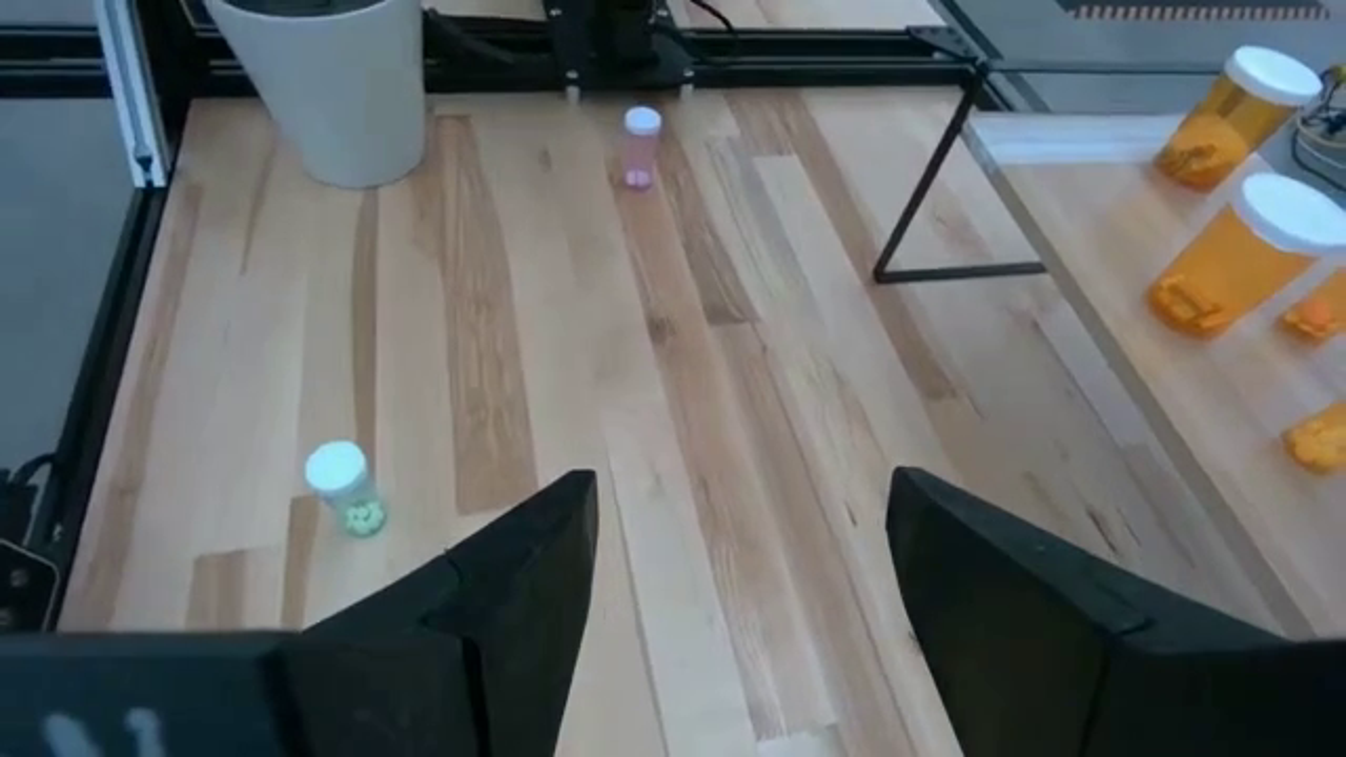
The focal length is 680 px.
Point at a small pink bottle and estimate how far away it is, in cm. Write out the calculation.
Location: (642, 123)
Edge pixels: (638, 188), (644, 108)
Size in pixels = √((644 − 638)² + (188 − 108)²) = 80 px
Physical size ≈ 6.3 cm
Distance = focal length × physical size / size in pixels = 680 × 6.3 / 80 = 53.5 cm
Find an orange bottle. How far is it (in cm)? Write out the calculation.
Location: (1277, 228)
Edge pixels: (1218, 214), (1271, 295)
Size in pixels = √((1271 − 1218)² + (295 − 214)²) = 97 px
Physical size ≈ 4.3 cm
Distance = focal length × physical size / size in pixels = 680 × 4.3 / 97 = 30.1 cm
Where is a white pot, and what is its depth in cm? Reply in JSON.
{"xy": [329, 64], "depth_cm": 42.1}
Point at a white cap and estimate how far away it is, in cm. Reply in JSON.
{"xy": [1269, 74], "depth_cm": 35.8}
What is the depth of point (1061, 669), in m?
0.065
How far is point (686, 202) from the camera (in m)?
0.556
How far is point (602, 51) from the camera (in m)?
0.611
